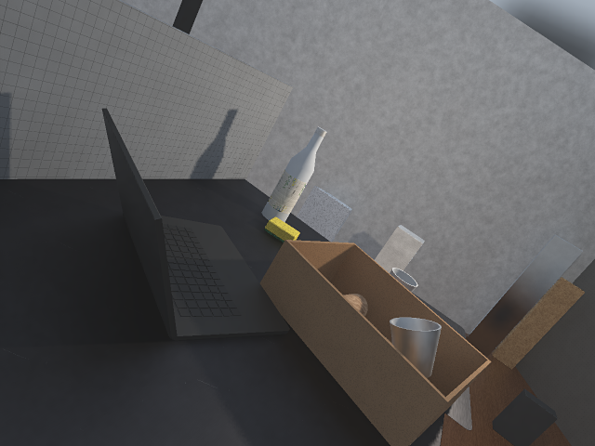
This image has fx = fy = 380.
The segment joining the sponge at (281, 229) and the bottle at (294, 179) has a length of 15.4cm.
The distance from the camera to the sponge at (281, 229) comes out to 103.0cm.
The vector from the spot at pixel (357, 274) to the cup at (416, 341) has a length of 31.2cm.
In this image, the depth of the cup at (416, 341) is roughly 62.1cm.
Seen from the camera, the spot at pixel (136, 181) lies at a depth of 46.9cm.
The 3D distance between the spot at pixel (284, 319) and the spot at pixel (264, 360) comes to 13.2cm.
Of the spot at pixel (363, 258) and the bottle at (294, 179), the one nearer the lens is the spot at pixel (363, 258).
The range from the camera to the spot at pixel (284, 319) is 72.7cm.
